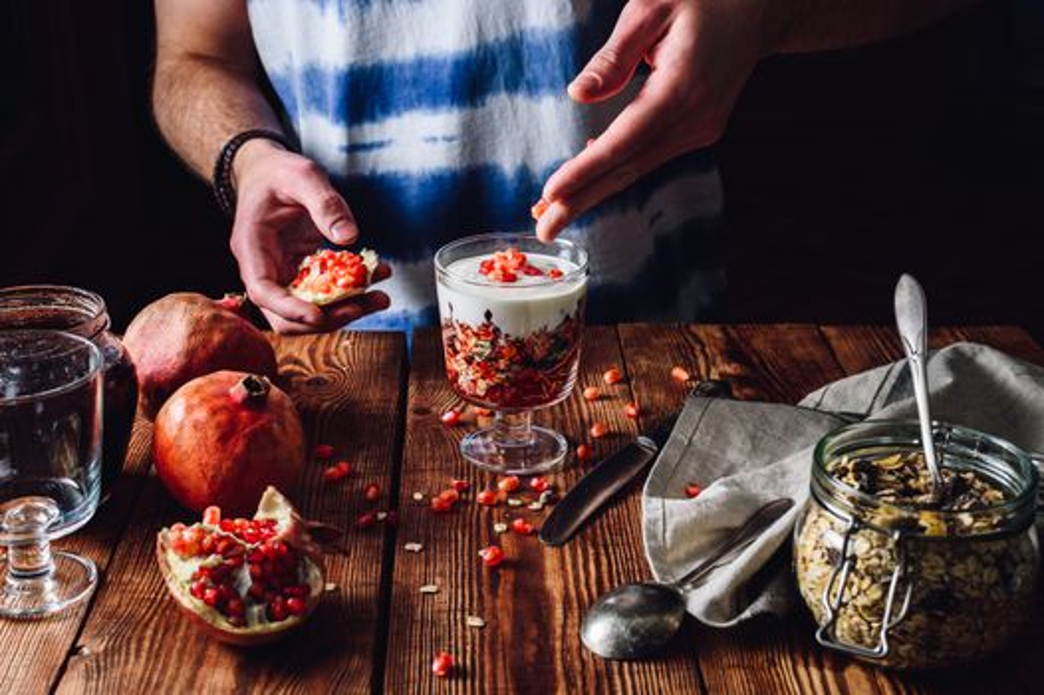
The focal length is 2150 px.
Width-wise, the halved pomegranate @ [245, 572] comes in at 76 millimetres.
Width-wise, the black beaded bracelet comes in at 56 millimetres.
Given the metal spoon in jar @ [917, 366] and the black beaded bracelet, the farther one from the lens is the black beaded bracelet.
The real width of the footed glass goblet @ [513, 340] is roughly 73 millimetres.
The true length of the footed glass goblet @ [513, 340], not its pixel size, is 129 millimetres.
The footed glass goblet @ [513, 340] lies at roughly 1147 millimetres from the camera.
